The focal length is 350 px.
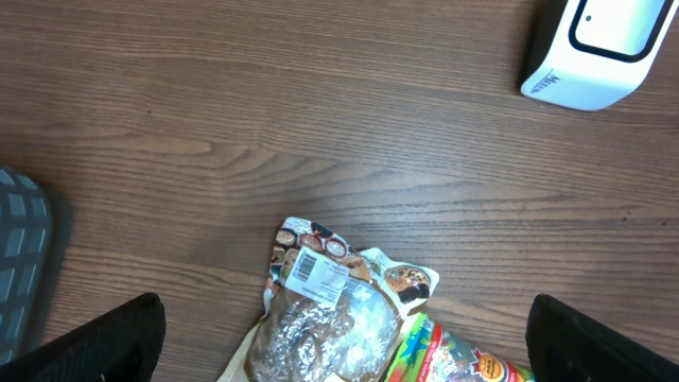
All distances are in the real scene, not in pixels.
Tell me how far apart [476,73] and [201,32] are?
0.967 feet

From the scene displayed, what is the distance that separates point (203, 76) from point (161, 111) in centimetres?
5.6

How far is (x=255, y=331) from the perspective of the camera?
1.027 feet

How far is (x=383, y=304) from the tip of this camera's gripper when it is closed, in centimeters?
22.6

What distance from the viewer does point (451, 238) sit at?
1.134ft

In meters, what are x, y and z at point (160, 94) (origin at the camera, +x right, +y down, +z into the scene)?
(-0.188, -0.101, 0.355)

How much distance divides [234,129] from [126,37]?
155mm

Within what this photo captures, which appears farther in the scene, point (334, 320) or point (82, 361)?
point (334, 320)

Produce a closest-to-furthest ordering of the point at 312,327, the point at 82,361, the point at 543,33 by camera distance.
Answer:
the point at 82,361 → the point at 312,327 → the point at 543,33

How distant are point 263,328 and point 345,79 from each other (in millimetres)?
256

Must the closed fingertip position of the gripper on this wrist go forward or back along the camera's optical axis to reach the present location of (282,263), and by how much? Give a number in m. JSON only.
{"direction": "forward", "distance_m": 0.216}

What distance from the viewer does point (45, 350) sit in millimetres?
63

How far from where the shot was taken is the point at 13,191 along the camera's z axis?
0.882 ft

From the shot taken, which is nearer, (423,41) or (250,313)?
(250,313)

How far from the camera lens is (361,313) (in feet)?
0.99

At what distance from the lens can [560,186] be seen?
1.155 ft

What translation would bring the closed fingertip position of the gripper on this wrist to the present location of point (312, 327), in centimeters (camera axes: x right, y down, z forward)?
(-2.5, 8.4, 20.5)

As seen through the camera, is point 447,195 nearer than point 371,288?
No

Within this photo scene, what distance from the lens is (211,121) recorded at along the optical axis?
1.159ft

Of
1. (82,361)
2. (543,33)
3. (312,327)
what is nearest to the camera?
(82,361)

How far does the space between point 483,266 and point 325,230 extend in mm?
164

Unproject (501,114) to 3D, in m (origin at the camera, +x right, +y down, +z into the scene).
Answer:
(0.166, -0.082, 0.358)

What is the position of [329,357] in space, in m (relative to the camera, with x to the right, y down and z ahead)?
(-0.011, 0.145, 0.303)

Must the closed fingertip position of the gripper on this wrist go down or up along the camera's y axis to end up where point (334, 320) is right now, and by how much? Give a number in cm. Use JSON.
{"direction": "down", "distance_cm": 7.9}

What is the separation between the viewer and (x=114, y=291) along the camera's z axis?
0.34 metres

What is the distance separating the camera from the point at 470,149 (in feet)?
1.16

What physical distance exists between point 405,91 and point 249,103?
0.532 feet
